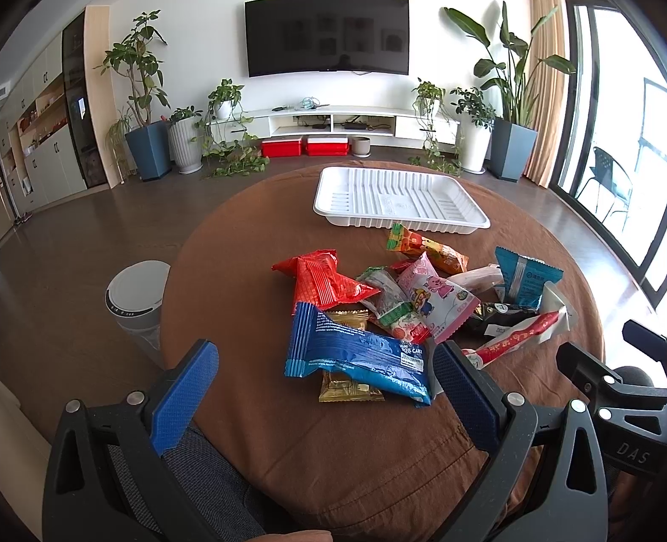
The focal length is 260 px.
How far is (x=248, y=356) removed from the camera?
0.236 metres

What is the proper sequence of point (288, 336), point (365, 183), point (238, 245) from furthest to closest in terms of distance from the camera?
point (365, 183)
point (238, 245)
point (288, 336)

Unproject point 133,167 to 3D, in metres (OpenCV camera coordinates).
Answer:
(-2.210, -1.153, 2.100)

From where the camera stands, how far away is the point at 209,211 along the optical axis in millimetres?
1496

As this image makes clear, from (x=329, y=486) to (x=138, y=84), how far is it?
3.069 metres

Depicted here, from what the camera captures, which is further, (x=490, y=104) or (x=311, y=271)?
(x=490, y=104)

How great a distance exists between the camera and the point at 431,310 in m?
0.222

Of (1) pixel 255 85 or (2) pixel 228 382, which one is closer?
(2) pixel 228 382

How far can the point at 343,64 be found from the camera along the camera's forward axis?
1714 millimetres

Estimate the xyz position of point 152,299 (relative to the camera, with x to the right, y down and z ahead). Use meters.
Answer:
(-0.462, 0.074, 0.554)

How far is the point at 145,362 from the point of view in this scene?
77.1 cm

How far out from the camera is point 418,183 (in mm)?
501

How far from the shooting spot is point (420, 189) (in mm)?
504

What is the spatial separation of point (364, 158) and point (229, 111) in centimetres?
123.3

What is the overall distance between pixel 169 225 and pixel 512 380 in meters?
1.748

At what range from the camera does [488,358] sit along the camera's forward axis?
0.171 m

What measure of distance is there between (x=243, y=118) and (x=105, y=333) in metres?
1.821

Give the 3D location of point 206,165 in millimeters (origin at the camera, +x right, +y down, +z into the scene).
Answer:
(-1195, -998, 2122)

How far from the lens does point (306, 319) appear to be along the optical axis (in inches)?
8.11

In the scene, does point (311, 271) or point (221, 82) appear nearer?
point (311, 271)

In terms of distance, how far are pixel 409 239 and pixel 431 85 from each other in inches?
80.62

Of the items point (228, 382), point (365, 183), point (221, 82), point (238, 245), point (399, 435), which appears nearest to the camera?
point (399, 435)

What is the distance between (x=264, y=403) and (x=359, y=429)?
83 mm
